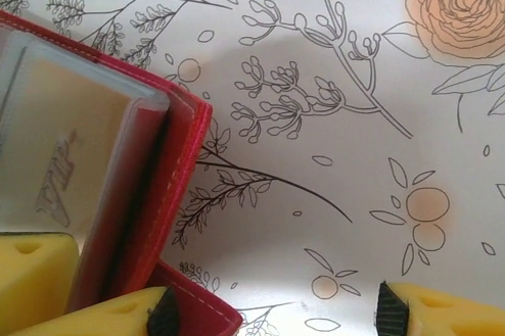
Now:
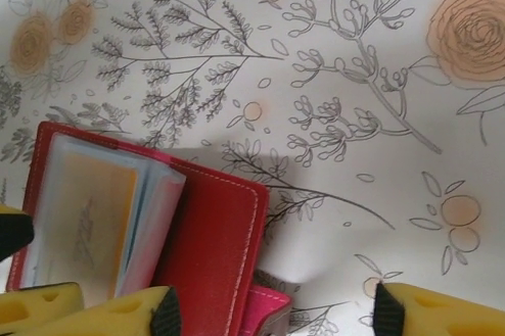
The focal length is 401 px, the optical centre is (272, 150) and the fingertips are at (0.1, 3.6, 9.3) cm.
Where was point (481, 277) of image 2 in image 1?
[444, 279]
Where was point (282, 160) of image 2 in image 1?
[223, 133]
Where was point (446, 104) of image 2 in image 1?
[421, 81]
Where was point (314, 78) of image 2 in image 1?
[268, 35]
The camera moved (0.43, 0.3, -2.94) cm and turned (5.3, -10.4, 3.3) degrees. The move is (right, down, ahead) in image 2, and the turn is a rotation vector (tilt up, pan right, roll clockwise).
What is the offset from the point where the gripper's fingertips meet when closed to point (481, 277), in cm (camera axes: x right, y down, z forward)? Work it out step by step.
Same point in image 1: (444, 279)
Lens distortion: small
Without the rotation = (444, 279) rotated by (-5.3, 10.4, -3.3) degrees = (557, 324)
Disparity in x = 557 - 481 = 76 px
Pixels from centre = 557 - 272 = 285 px
Depth = (focal length * move right - pixels from centre * move ahead) / disparity = (401 * 0.43 - 285 * (-2.94)) / 76 = (172.43 - (-837.9)) / 76 = 1010.33 / 76 = 13.3 cm
Right of the camera = (x - centre x) * depth / focal length = (481 - 272) * 13.3 / 401 = 6.9 cm
Down from the camera = (y - centre y) * depth / focal length = (277 - 150) * 13.3 / 401 = 4.2 cm
From the fingertips = (right, down, depth) - fingertips = (6.9, 4.2, 13.3) - (0.1, 3.6, 9.3) = (6.8, 0.6, 4.0) cm
Between the fingers? no
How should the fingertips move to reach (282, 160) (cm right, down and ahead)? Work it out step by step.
Same point in image 1: (223, 133)
Lens distortion: small
Without the rotation = (223, 133) rotated by (-5.3, 10.4, -3.3) degrees = (296, 171)
Disparity in x = 296 - 282 = 14 px
Pixels from centre = 296 - 272 = 24 px
Depth = (focal length * move right - pixels from centre * move ahead) / disparity = (401 * 0.43 - 24 * (-2.94)) / 14 = (172.43 - (-70.56)) / 14 = 242.99 / 14 = 17.4 cm
Right of the camera = (x - centre x) * depth / focal length = (282 - 272) * 17.4 / 401 = 0.4 cm
Down from the camera = (y - centre y) * depth / focal length = (160 - 150) * 17.4 / 401 = 0.4 cm
From the fingertips = (right, down, depth) - fingertips = (0.4, 0.4, 17.4) - (0.1, 3.6, 9.3) = (0.3, -3.2, 8.1) cm
Between the fingers? no
